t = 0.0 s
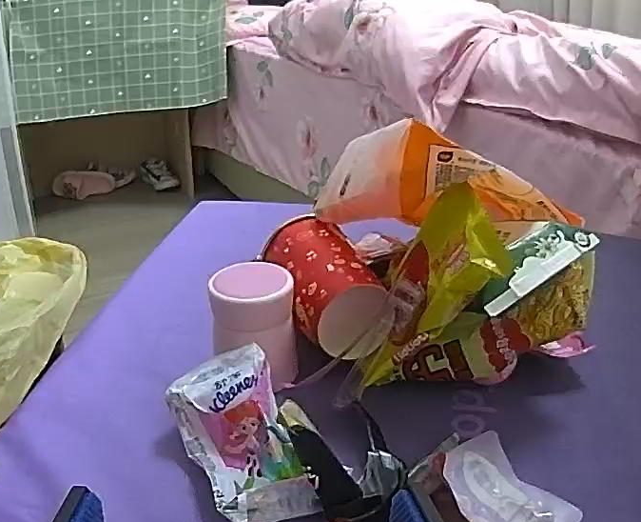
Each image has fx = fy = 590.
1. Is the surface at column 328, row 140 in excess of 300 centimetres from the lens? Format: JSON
{"answer": false}
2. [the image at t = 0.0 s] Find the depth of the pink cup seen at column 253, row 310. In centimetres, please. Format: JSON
{"answer_cm": 32.2}
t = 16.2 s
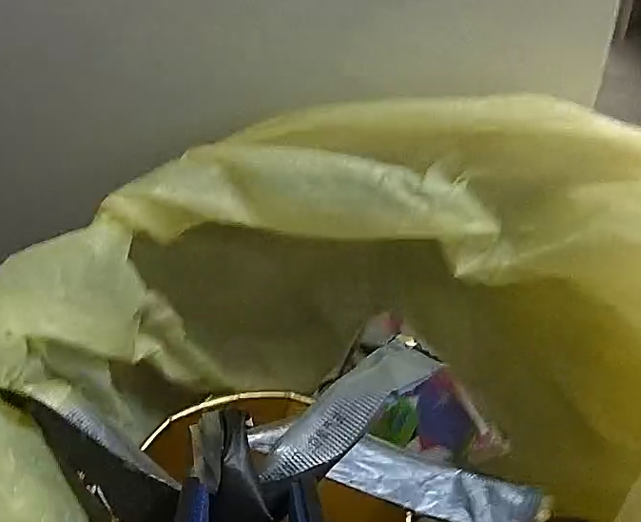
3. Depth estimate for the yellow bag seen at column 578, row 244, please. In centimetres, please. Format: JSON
{"answer_cm": 14.5}
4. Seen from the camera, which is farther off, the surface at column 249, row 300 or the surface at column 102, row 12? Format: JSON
{"answer": "surface at column 249, row 300"}
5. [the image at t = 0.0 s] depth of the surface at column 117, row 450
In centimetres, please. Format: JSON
{"answer_cm": 29.9}
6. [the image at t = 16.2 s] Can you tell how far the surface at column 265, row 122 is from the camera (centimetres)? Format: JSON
{"answer_cm": 17.0}
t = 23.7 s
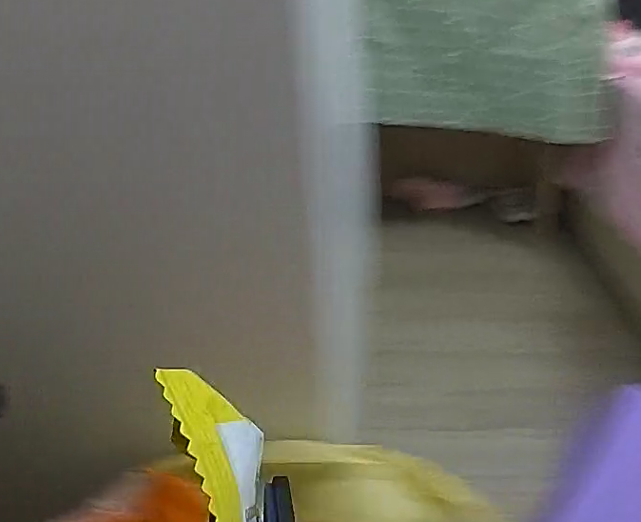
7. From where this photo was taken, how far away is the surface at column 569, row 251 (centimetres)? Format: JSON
{"answer_cm": 170.0}
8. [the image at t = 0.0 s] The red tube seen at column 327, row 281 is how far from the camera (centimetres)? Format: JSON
{"answer_cm": 33.8}
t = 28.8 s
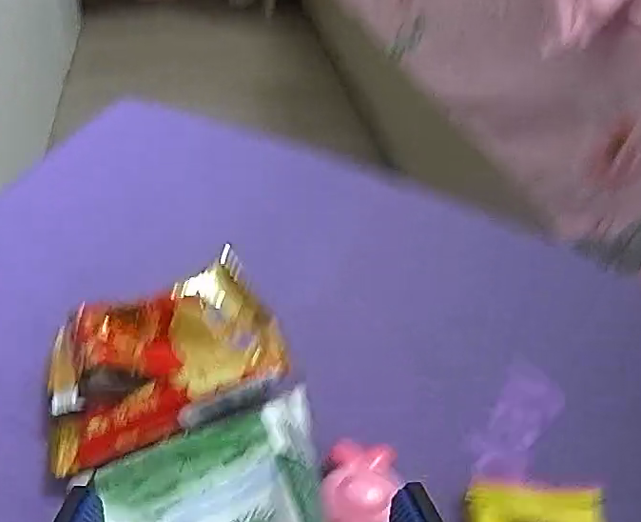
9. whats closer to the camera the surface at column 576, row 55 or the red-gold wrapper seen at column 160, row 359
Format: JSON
{"answer": "red-gold wrapper seen at column 160, row 359"}
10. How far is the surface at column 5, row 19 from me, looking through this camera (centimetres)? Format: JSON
{"answer_cm": 79.4}
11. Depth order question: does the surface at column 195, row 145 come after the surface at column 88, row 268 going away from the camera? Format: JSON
{"answer": true}
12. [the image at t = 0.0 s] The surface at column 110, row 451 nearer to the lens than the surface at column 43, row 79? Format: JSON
{"answer": true}
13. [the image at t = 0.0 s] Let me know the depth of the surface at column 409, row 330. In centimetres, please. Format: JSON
{"answer_cm": 31.2}
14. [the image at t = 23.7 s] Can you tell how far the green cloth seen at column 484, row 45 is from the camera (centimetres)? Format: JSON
{"answer_cm": 152.8}
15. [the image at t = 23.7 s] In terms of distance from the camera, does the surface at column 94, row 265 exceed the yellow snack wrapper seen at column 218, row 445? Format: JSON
{"answer": true}
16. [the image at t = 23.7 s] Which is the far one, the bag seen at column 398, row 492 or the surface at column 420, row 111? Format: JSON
{"answer": "surface at column 420, row 111"}
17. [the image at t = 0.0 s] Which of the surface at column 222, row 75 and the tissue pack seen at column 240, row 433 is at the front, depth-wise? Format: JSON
{"answer": "tissue pack seen at column 240, row 433"}
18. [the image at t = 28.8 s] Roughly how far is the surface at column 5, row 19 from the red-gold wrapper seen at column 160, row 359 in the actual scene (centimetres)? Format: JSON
{"answer_cm": 86.1}
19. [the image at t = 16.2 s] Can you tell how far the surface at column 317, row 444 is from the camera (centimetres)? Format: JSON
{"answer_cm": 13.0}
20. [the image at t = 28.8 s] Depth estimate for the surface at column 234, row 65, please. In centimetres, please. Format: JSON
{"answer_cm": 145.4}
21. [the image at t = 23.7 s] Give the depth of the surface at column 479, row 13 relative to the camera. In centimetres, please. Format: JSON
{"answer_cm": 149.9}
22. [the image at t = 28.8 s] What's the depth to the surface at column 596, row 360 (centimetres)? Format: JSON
{"answer_cm": 24.6}
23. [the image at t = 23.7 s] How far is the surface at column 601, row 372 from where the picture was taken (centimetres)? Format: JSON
{"answer_cm": 119.5}
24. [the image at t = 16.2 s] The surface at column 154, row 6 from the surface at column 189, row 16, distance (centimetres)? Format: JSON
{"answer_cm": 1.1}
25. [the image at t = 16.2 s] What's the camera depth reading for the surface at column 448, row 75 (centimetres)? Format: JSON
{"answer_cm": 16.8}
